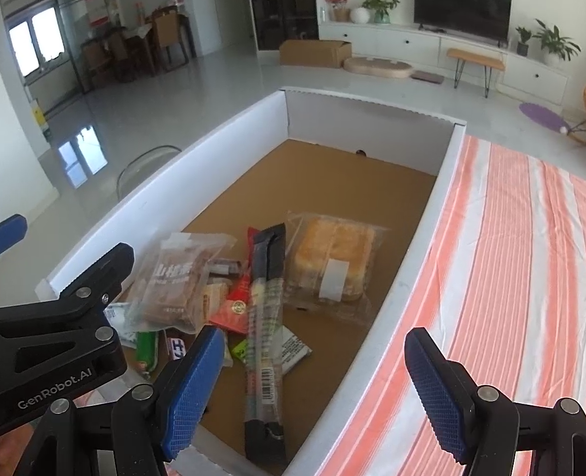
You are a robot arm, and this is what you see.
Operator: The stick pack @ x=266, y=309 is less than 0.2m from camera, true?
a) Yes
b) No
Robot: b) No
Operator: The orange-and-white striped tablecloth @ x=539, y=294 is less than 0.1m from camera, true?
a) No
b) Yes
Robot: a) No
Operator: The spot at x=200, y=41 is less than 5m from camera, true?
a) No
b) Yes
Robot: b) Yes
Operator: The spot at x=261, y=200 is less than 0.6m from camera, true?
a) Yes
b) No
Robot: a) Yes
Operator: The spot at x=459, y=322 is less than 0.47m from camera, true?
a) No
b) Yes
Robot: b) Yes
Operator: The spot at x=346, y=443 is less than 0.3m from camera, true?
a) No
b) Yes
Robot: b) Yes
